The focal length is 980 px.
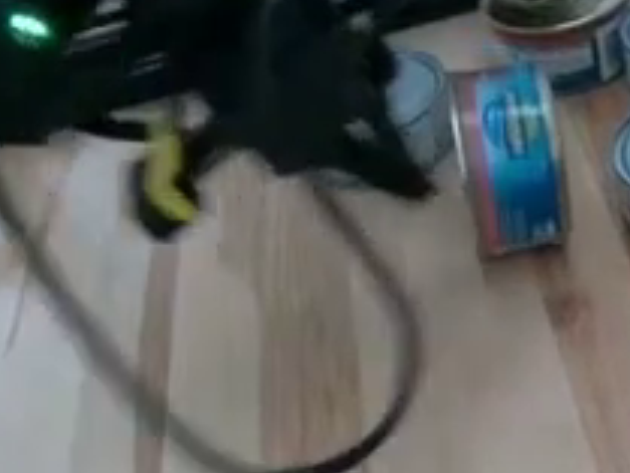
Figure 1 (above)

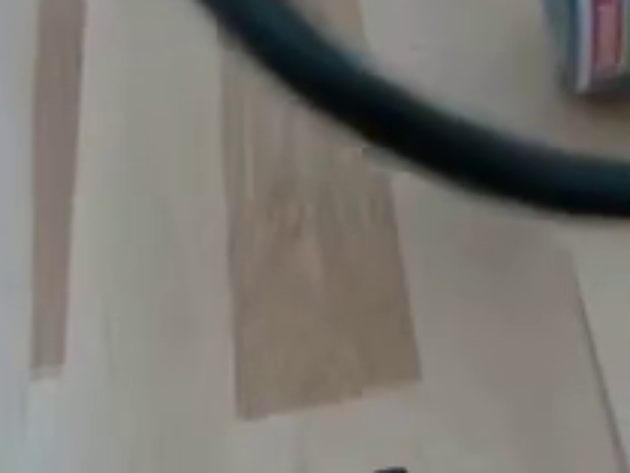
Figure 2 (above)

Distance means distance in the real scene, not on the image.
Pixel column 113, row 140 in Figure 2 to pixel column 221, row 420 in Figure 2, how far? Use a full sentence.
The estimated distance from pixel column 221, row 420 in Figure 2 to pixel column 113, row 140 in Figure 2 is 11 centimeters.
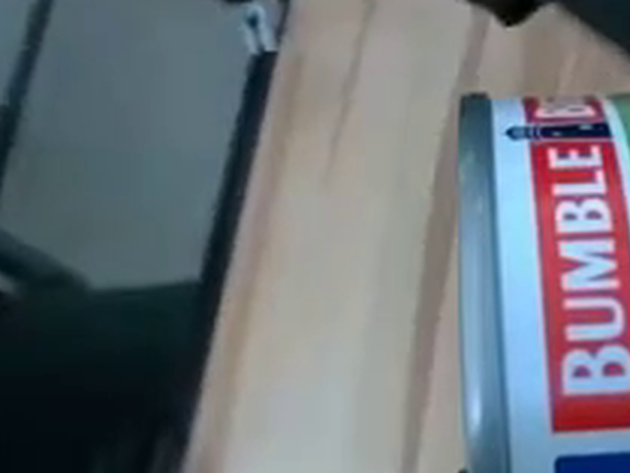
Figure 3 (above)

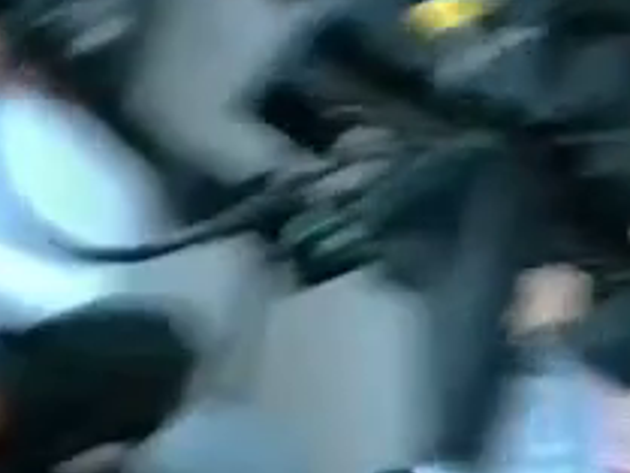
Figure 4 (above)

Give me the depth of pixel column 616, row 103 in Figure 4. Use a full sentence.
Relative to the camera, pixel column 616, row 103 in Figure 4 sits at a depth of 27 centimeters.
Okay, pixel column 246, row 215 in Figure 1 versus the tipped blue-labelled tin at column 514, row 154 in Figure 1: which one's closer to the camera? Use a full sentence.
Measured from the camera, the closer of pixel column 246, row 215 in Figure 1 and the tipped blue-labelled tin at column 514, row 154 in Figure 1 is the tipped blue-labelled tin at column 514, row 154 in Figure 1.
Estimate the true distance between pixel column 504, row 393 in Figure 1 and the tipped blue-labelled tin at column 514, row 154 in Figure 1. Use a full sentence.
The Euclidean distance from pixel column 504, row 393 in Figure 1 to the tipped blue-labelled tin at column 514, row 154 in Figure 1 measures 11 centimeters.
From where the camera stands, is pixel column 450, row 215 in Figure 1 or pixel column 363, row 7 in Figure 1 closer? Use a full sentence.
Depth-wise, of pixel column 450, row 215 in Figure 1 and pixel column 363, row 7 in Figure 1, the nearer is pixel column 363, row 7 in Figure 1.
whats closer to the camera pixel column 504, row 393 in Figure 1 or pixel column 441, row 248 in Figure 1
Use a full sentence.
Of pixel column 504, row 393 in Figure 1 and pixel column 441, row 248 in Figure 1, the shallower in depth is pixel column 504, row 393 in Figure 1.
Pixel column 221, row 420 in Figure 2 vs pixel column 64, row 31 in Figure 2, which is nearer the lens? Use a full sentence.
In the depth comparison of pixel column 221, row 420 in Figure 2 and pixel column 64, row 31 in Figure 2, the closer one is pixel column 221, row 420 in Figure 2.
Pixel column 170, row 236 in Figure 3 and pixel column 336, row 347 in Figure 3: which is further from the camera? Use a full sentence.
Given pixel column 170, row 236 in Figure 3 and pixel column 336, row 347 in Figure 3, the farther one from the lens is pixel column 170, row 236 in Figure 3.
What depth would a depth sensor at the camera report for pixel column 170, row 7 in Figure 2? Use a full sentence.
The scene depth at pixel column 170, row 7 in Figure 2 is 36 centimeters.
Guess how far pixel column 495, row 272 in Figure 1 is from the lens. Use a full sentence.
The photo places pixel column 495, row 272 in Figure 1 at a depth of 46 centimeters.
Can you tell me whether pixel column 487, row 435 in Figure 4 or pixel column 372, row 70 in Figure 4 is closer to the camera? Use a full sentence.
Of pixel column 487, row 435 in Figure 4 and pixel column 372, row 70 in Figure 4, the camera is closer to pixel column 487, row 435 in Figure 4.
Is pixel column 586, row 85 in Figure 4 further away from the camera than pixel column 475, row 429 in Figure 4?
Yes.
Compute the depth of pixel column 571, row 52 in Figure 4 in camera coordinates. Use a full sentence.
The scene depth at pixel column 571, row 52 in Figure 4 is 28 centimeters.
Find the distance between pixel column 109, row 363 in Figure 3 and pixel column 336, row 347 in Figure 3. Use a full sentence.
Between pixel column 109, row 363 in Figure 3 and pixel column 336, row 347 in Figure 3, the distance is 15 centimeters.
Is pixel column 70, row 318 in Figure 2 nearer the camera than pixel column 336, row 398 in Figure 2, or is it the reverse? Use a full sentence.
Weighing pixel column 70, row 318 in Figure 2 against pixel column 336, row 398 in Figure 2 for camera distance, the nearer is pixel column 336, row 398 in Figure 2.
